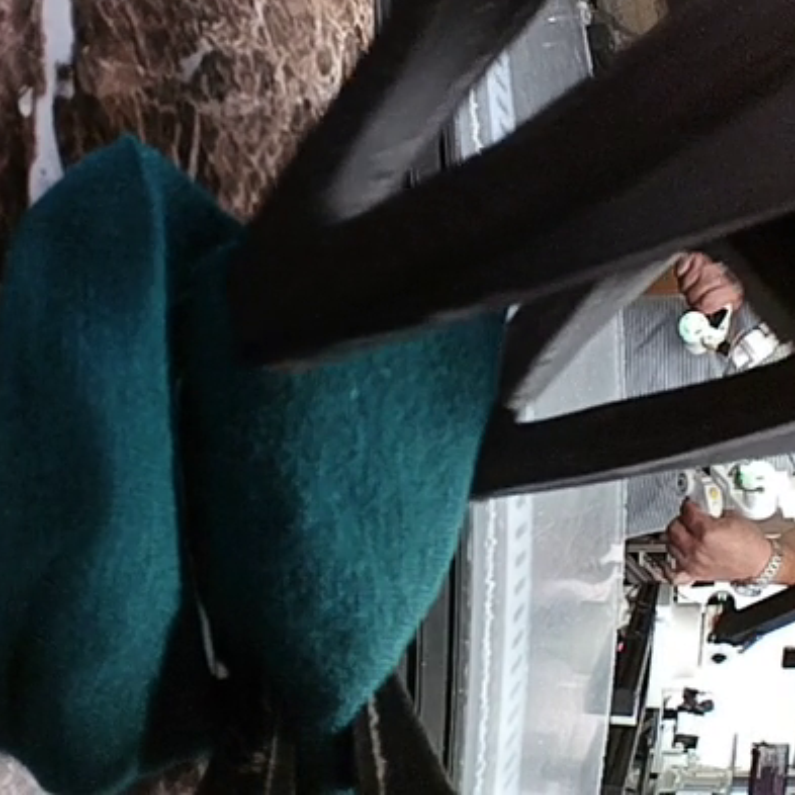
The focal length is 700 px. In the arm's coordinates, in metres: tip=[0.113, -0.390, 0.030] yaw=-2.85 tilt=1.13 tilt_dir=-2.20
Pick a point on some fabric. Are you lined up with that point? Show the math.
Fabric: pixel (324, 745)
Going straight down, the gripper lands at: (225, 654)
Gap right in the image ~ -0.018 m, ignoring height (the point only appears right of the landing spot because of the viewpoint)
Gap up in the image ~ -0.002 m
Image right, in the arm's axes = (cos(yaw), sin(yaw)) = (cos(-2.85), sin(-2.85)) = (-0.958, -0.287)
Image up, in the arm's axes = (-sin(yaw), cos(yaw)) = (0.287, -0.958)
Move = gap right * image right + gap up * image up = -0.018 * (-0.958, -0.287) + (-0.002) * (0.287, -0.958) = (0.017, 0.007) m
New position = tip + move = (0.113, -0.390) + (0.017, 0.007) = (0.130, -0.383) m
Distance to move = sqrt(0.017**2 + 0.007**2) = 0.018 m
Lined up (within 0.02 m)? 0.018 < 0.02, so yes
